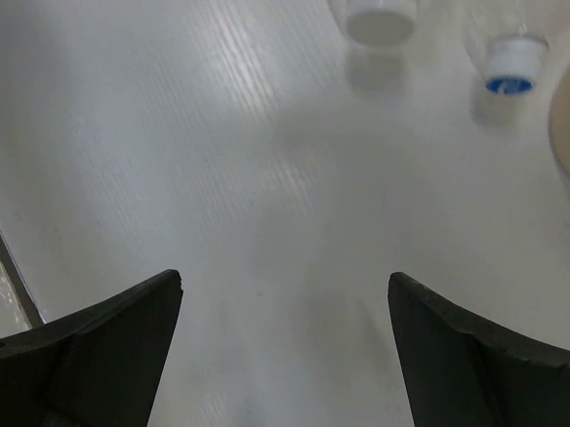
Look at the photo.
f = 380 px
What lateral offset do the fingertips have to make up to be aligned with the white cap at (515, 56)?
The off-center distance of the white cap at (515, 56) from the gripper centerline is 128 mm to the right.
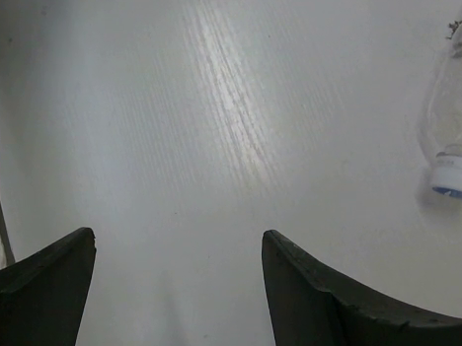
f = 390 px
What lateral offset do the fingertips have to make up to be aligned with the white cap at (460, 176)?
The off-center distance of the white cap at (460, 176) from the gripper centerline is 174 mm to the right.
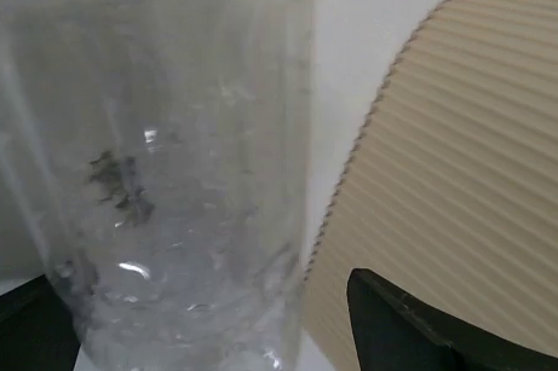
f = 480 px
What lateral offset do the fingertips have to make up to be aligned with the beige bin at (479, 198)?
The off-center distance of the beige bin at (479, 198) from the gripper centerline is 82 mm to the right.
